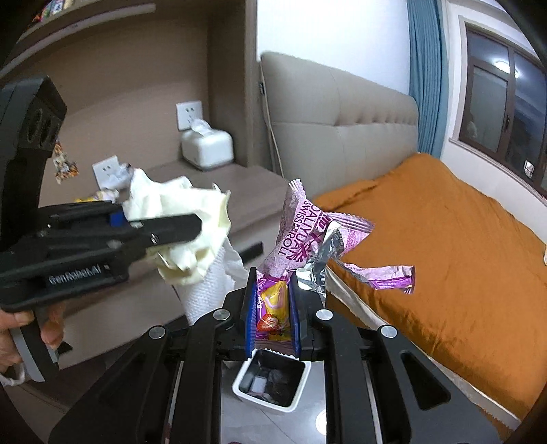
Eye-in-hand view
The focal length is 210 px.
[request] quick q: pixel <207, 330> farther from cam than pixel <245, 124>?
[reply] No
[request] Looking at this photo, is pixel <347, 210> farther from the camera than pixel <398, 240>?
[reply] Yes
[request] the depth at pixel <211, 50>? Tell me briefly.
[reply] Looks like 0.452 m.
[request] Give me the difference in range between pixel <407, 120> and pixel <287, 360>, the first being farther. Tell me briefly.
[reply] Around 0.635 m, I think.
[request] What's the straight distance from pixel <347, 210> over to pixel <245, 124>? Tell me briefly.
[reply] approx 0.562 m
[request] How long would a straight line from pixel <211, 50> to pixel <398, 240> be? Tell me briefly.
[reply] Best guess: 0.929 m.
